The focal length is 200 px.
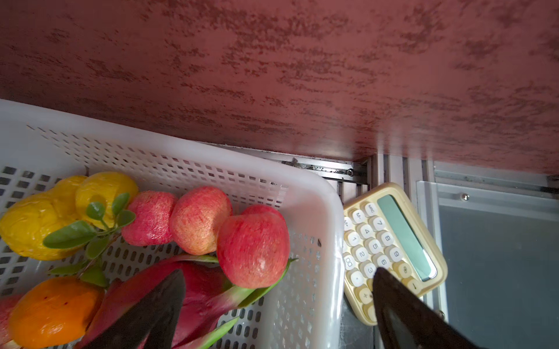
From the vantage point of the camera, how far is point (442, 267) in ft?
0.768

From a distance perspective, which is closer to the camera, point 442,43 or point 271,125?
point 442,43

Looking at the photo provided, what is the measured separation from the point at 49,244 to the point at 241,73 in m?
0.212

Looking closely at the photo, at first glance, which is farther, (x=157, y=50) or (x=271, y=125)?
(x=271, y=125)

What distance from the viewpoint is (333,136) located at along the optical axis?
0.258 m

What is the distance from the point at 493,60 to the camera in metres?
0.126

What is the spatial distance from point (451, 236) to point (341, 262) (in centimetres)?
22.0

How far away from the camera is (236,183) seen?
199 millimetres

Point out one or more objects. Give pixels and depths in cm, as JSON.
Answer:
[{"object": "perforated white plastic basket", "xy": [330, 230], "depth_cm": 16.3}]

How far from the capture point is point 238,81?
6.92 inches

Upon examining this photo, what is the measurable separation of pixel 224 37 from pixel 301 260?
0.634 ft

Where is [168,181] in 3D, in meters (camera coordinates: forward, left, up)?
(0.232, 0.127, -0.014)

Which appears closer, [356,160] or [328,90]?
[328,90]

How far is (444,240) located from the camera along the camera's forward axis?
0.879 feet

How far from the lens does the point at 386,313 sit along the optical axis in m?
0.082

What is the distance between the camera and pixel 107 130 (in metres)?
0.169

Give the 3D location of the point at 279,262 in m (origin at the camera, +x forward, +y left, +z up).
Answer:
(0.149, -0.003, -0.066)

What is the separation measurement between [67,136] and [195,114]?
117 millimetres
